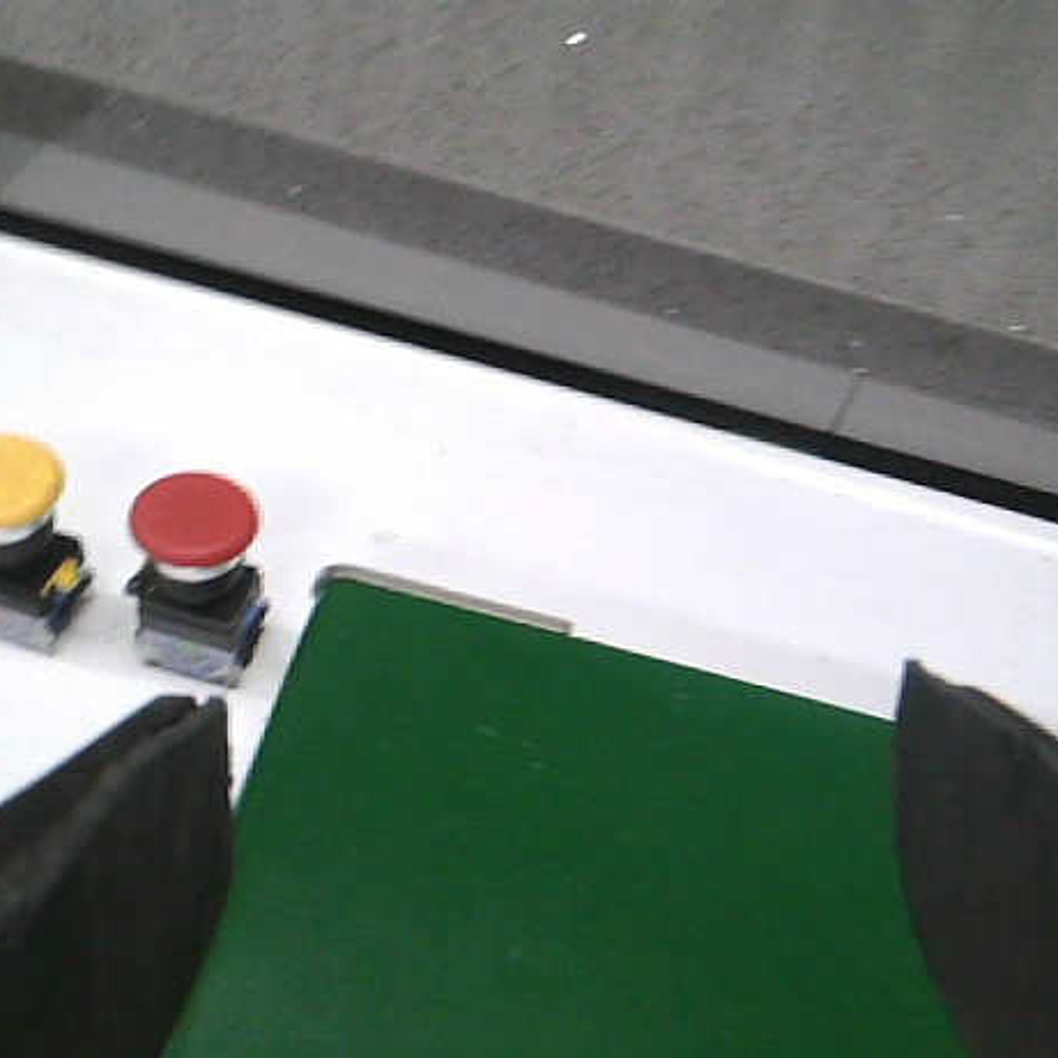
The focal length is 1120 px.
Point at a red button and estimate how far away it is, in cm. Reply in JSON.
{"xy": [194, 518], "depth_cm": 34.4}
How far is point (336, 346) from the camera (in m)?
0.52
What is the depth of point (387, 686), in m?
0.33
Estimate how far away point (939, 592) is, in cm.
49.0
